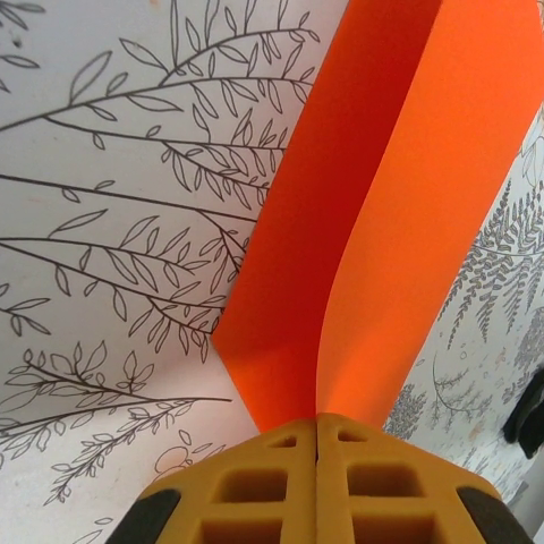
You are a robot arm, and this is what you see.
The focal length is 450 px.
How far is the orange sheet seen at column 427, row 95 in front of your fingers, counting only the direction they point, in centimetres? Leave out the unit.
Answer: 3.6
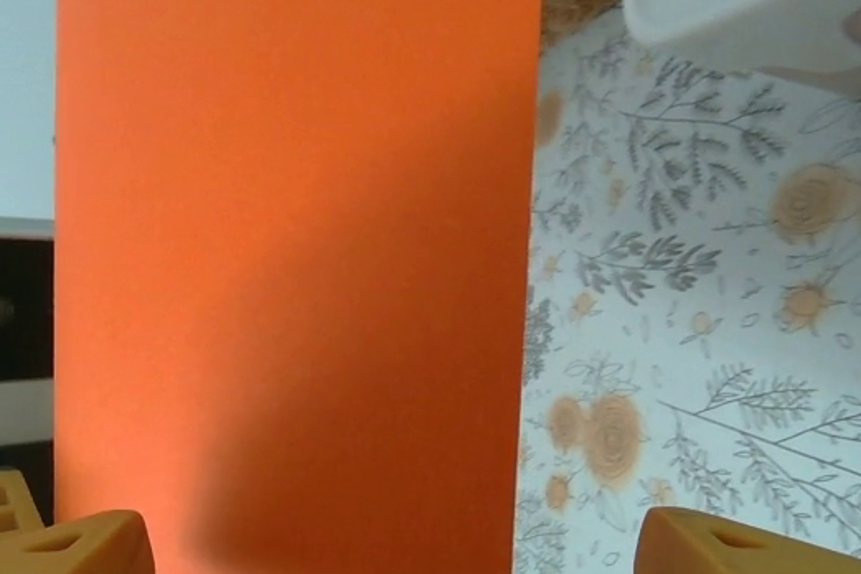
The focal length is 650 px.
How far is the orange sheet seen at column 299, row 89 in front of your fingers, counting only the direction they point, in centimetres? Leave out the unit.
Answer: 2.6
